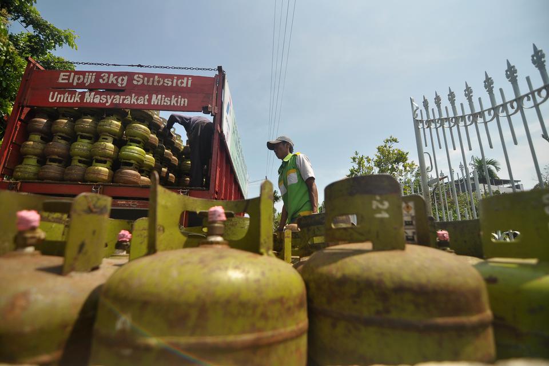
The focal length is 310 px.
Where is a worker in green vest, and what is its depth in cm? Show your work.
Pixel: (294, 182)
Opposite edges: (285, 136), (300, 215)
Span in pixels = √((300 - 285)² + (215 - 136)²) = 80 px
Actual span ≈ 70.6 cm
Distance from the camera = focal length · actual span / span in pixels = 310 · 70.6 / 80 = 273.6 cm
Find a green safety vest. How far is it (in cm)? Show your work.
Pixel: (293, 189)
Opposite edges: (286, 156), (299, 215)
Span in pixels = √((299 - 286)² + (215 - 156)²) = 60 px
Actual span ≈ 53.4 cm
Distance from the camera = focal length · actual span / span in pixels = 310 · 53.4 / 60 = 275.9 cm
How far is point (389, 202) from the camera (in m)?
1.515
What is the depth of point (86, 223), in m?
1.447
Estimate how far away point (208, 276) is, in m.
1.259
